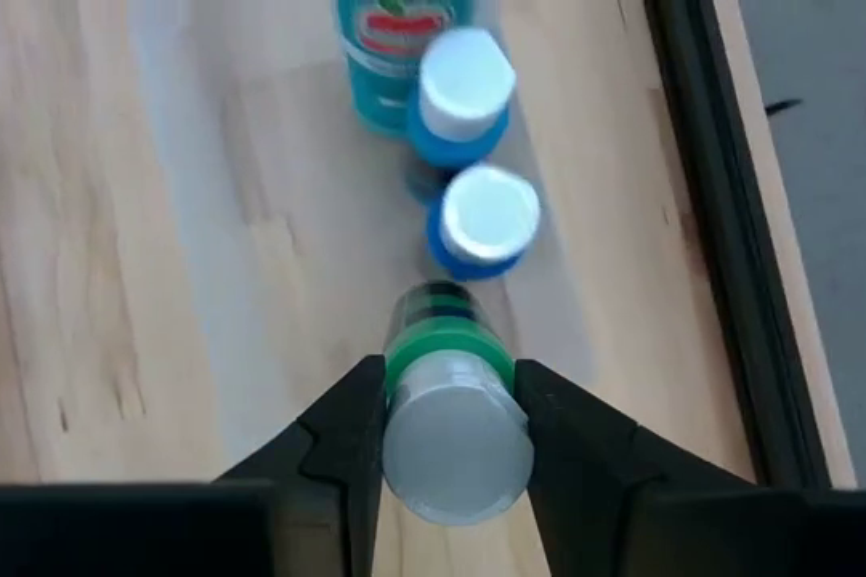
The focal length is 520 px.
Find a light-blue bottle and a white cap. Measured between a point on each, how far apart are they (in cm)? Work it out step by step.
Light-blue bottle: pixel (390, 29), depth ≈ 14.9 cm
White cap: pixel (469, 77), depth ≈ 14.6 cm
Difference in the image plane ≈ 2.7 cm
Depth difference = 14.9 − 14.6 = 0.3 cm
Total distance = √(difference in the image plane² + depth difference²) = √(2.7² + 0.3²) = 2.7 cm
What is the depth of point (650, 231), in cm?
24.6
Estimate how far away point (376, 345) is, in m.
0.242
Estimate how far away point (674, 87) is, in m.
0.245
